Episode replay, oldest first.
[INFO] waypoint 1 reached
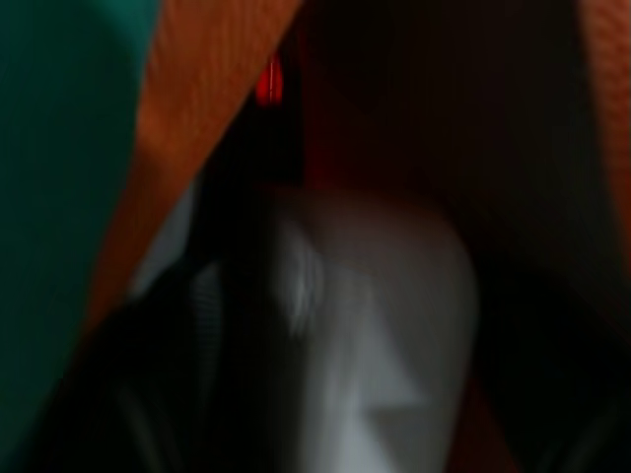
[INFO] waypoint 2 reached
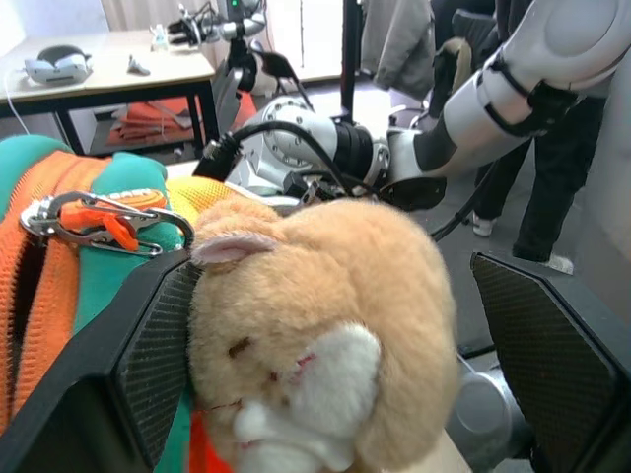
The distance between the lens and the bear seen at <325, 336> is 8.0cm.
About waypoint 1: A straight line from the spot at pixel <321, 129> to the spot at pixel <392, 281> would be 9.3cm long.
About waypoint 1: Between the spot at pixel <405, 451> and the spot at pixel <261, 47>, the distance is 7.6cm.
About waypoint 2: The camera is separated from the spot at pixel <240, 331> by 8.3cm.
